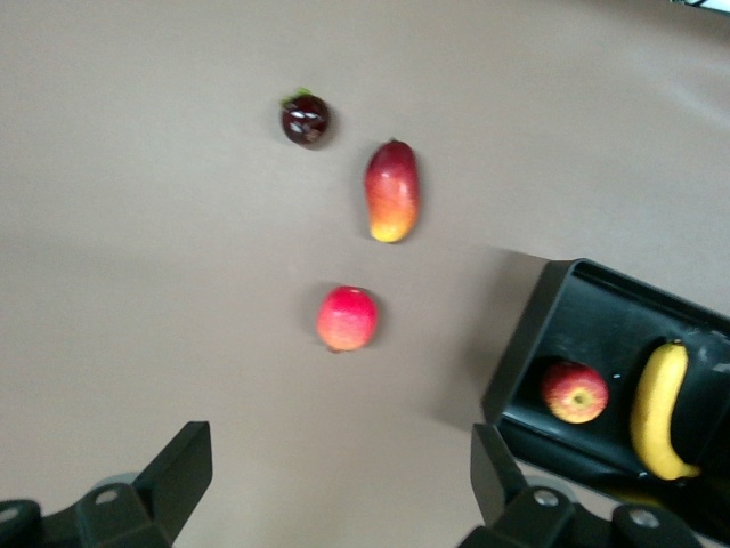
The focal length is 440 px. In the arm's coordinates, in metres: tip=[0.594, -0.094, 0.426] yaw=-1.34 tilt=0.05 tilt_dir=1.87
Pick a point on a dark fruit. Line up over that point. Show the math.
Dark fruit: at (305, 113)
Where the gripper would land: (378, 295)
Error right in the image ~ -0.080 m
Error up in the image ~ 0.225 m
Image right, in the arm's axes = (cos(yaw), sin(yaw)) = (cos(-1.34), sin(-1.34)) = (0.229, -0.973)
Image up, in the arm's axes = (-sin(yaw), cos(yaw)) = (0.973, 0.229)
Move = error right * image right + error up * image up = -0.080 * (0.229, -0.973) + 0.225 * (0.973, 0.229) = (0.201, 0.129) m
New position = tip + move = (0.594, -0.094) + (0.201, 0.129) = (0.795, 0.035) m
Distance to move = sqrt(0.201**2 + 0.129**2) = 0.239 m
Lined up to begin with (within 0.02 m)? 0.239 >= 0.02, so no
